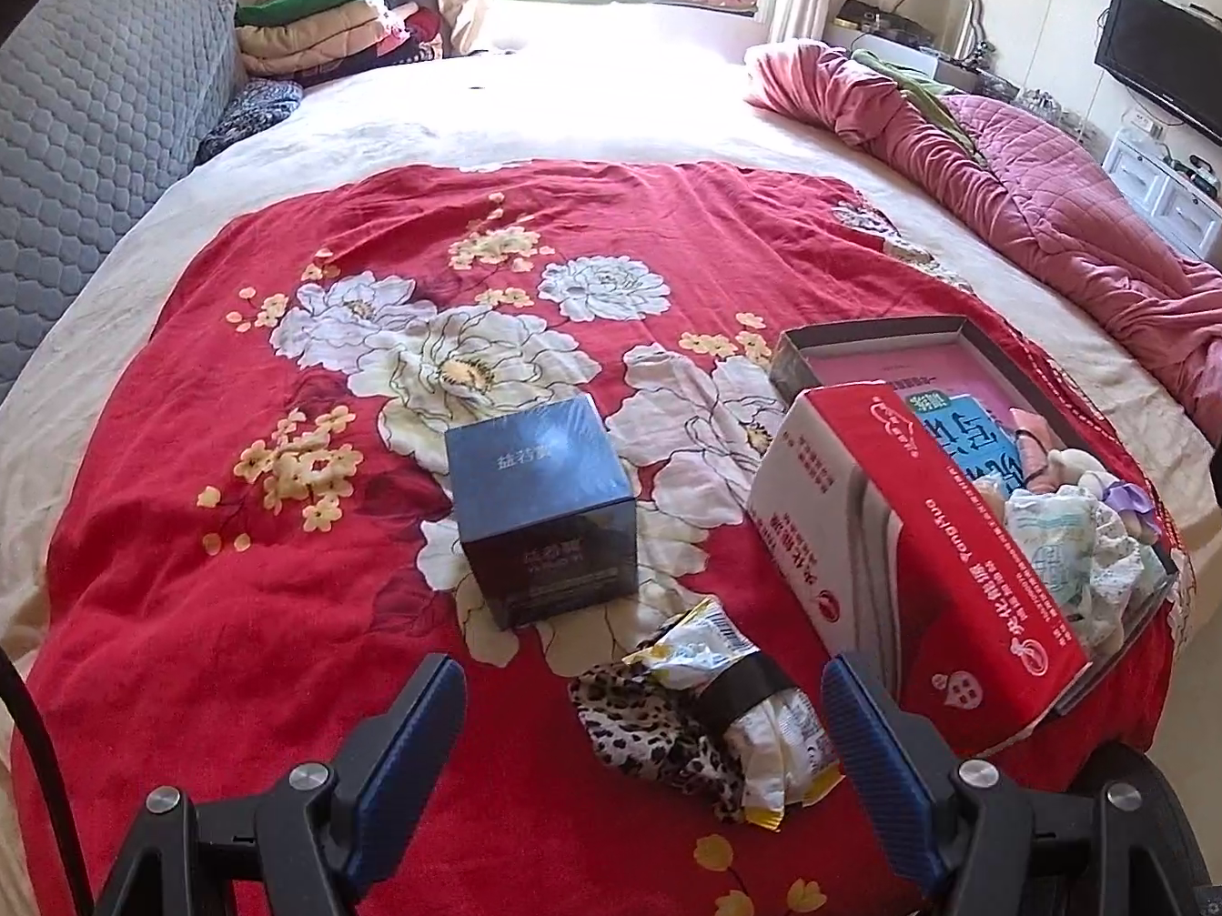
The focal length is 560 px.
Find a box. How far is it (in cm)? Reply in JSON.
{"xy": [540, 485], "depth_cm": 23.1}
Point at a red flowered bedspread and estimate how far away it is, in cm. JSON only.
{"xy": [256, 563], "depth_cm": 25.1}
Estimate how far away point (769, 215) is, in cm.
54.0
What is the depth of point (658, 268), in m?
0.462
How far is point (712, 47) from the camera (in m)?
2.176
